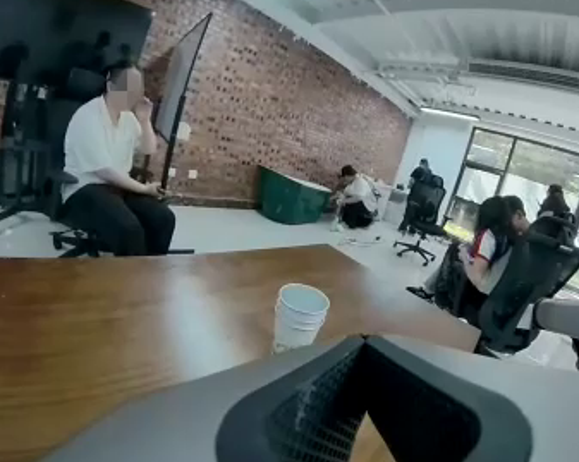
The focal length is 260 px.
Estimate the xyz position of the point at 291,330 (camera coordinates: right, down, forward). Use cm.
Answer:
(-0.1, 14.0, 36.6)

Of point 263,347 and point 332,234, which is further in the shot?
point 332,234

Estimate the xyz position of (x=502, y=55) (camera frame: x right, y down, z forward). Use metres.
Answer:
(2.506, -2.178, 2.035)

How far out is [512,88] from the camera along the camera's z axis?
7.096 feet

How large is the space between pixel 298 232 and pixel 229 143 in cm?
138.0

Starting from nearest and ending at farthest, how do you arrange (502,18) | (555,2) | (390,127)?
(555,2)
(502,18)
(390,127)

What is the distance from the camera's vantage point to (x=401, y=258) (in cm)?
326.4

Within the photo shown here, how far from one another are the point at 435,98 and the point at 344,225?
3449mm

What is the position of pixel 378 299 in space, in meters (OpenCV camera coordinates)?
(0.227, 0.187, 0.652)

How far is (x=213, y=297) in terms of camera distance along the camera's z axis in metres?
0.52

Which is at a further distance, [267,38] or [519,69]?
[267,38]

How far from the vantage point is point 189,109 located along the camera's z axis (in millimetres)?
2692

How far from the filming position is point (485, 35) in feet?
6.12

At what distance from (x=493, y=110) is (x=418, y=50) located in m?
2.52

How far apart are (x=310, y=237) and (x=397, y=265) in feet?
3.74

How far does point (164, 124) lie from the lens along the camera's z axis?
194.3cm

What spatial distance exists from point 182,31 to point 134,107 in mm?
1650

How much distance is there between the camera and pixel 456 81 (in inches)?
110.82

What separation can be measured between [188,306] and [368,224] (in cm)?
389.8

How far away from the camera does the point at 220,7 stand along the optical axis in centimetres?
232.2

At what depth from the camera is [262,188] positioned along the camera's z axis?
3486 mm

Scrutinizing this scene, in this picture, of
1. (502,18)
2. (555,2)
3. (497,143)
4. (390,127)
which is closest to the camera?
(555,2)

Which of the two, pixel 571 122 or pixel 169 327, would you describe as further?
pixel 571 122
